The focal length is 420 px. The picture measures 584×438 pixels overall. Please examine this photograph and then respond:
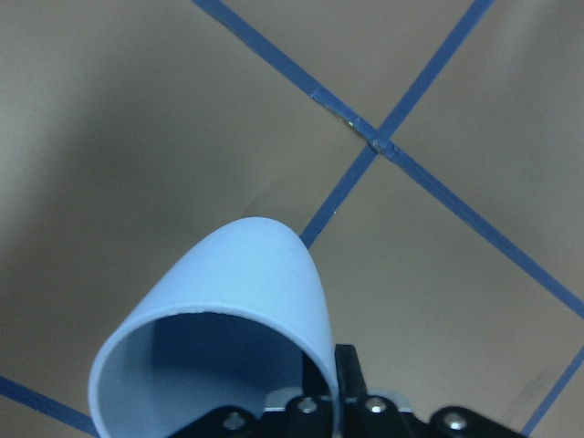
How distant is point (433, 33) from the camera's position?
255mm

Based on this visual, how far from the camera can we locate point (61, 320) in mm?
236

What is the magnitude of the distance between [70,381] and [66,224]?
9.2 cm

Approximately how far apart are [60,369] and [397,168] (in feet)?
0.758

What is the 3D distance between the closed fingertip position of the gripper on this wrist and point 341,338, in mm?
120

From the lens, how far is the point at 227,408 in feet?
0.357

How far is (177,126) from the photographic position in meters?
0.232

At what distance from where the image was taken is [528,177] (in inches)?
11.36

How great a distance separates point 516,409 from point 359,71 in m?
0.276

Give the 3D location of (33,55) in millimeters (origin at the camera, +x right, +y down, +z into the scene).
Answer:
(-130, -83, 210)

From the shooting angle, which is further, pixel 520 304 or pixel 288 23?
pixel 520 304

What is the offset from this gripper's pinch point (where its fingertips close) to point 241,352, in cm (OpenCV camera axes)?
(-3.8, 0.6, 4.3)

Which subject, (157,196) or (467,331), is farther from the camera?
(467,331)

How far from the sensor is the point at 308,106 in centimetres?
24.6

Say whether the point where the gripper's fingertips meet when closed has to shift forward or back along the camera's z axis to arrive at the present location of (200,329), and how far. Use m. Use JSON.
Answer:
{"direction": "forward", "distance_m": 0.039}

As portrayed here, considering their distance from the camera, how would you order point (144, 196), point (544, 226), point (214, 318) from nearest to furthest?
point (214, 318), point (144, 196), point (544, 226)

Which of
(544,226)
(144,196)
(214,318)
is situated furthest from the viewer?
(544,226)

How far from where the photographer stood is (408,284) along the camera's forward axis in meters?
0.282

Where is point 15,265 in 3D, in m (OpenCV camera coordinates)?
(-0.149, 0.024, 0.225)

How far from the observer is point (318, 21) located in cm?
23.9

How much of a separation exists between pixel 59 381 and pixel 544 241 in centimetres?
32.7

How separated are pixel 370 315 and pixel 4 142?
231 mm

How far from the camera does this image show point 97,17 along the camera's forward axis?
8.43 inches

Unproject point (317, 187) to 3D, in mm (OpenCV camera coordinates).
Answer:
(14, -20, 256)

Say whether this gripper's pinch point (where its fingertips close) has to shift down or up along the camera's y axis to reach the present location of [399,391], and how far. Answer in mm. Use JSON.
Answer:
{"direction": "down", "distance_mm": 61}

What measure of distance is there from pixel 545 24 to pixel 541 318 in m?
0.204

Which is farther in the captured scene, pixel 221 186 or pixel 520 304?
pixel 520 304
